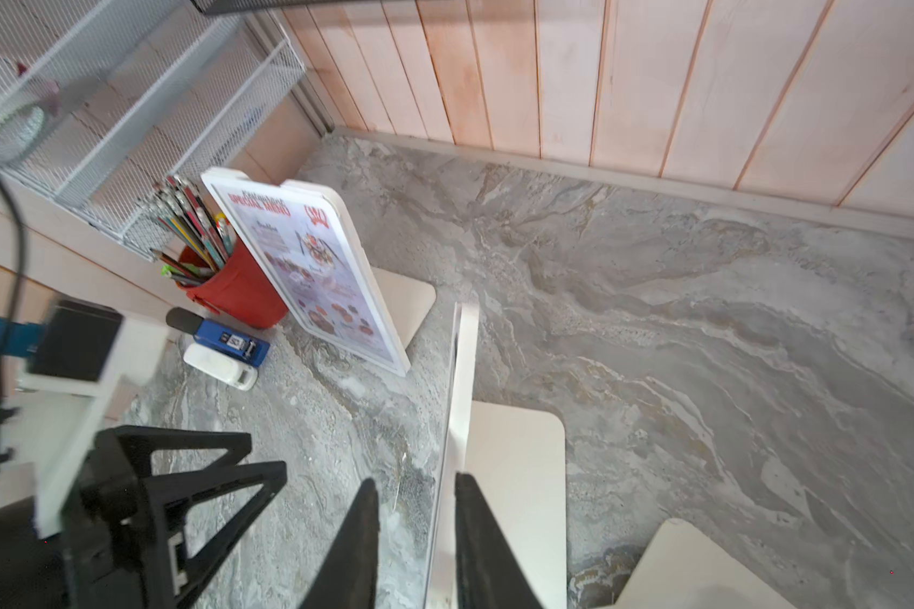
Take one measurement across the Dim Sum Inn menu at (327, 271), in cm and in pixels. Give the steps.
Actual span ≈ 21.9 cm
Edge pixels: (268, 184), (395, 372)
Apparent span = √((395 − 268)² + (372 − 184)²) = 227 px
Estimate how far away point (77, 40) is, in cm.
35.5
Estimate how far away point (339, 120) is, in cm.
69.8
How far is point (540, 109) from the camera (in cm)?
44.1
